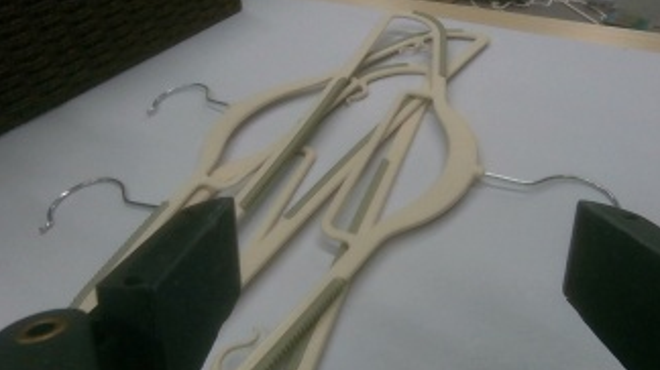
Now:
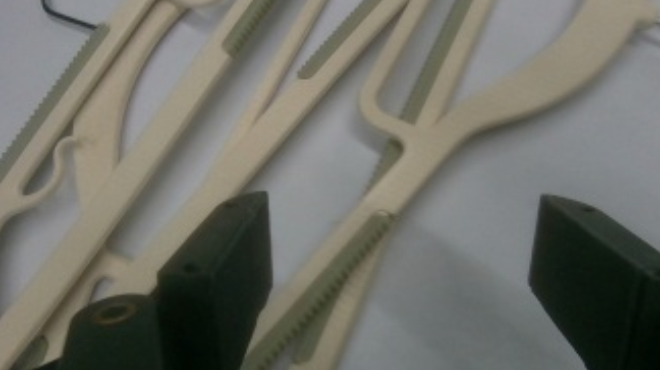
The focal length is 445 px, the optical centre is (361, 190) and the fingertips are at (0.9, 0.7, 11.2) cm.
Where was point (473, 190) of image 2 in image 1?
[394, 265]
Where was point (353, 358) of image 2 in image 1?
[325, 367]
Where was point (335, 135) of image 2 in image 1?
[307, 246]
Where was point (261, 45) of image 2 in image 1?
[262, 206]
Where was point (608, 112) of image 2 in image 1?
[466, 220]
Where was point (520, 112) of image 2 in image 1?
[416, 221]
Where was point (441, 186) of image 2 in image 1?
[374, 265]
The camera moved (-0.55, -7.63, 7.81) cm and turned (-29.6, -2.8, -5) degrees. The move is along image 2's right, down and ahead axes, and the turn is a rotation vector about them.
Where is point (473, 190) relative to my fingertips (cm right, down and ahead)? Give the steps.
Same point in image 1: (394, 265)
Lens distortion: small
Without the rotation = (394, 265) rotated by (29.6, 2.8, 5) degrees = (422, 32)
Disparity in y = 32 - 190 = -158 px
Pixels from centre = 32 - 190 = -158 px
Depth = (focal length × move down - pixels from centre × move ahead) / disparity = (445 × (-7.63) - (-158) × 7.81) / (-158) = (-3395.35 - (-1233.98)) / (-158) = -2161.37 / (-158) = 13.7 cm
Right of the camera = (x - centre x) × depth / focal length = (473 - 361) × 13.7 / 445 = 3.4 cm
Down from the camera = (y - centre y) × depth / focal length = (190 - 190) × 13.7 / 445 = 0.0 cm
From the fingertips = (right, down, depth) - fingertips = (3.4, 0.0, 13.7) - (0.9, 0.7, 11.2) = (2.5, -0.7, 2.5) cm
Between the fingers? no
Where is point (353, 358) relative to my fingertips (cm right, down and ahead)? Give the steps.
Same point in image 1: (325, 367)
Lens distortion: small
Without the rotation = (325, 367) rotated by (29.6, 2.8, 5) degrees = (344, 126)
Disparity in y = 126 - 358 = -232 px
Pixels from centre = 126 - 190 = -64 px
Depth = (focal length × move down - pixels from centre × move ahead) / disparity = (445 × (-7.63) - (-64) × 7.81) / (-232) = (-3395.35 - (-499.84)) / (-232) = -2895.51 / (-232) = 12.5 cm
Right of the camera = (x - centre x) × depth / focal length = (353 - 361) × 12.5 / 445 = -0.2 cm
Down from the camera = (y - centre y) × depth / focal length = (358 - 190) × 12.5 / 445 = 4.7 cm
From the fingertips = (right, down, depth) - fingertips = (-0.2, 4.7, 12.5) - (0.9, 0.7, 11.2) = (-1.1, 4.0, 1.3) cm
Between the fingers? no
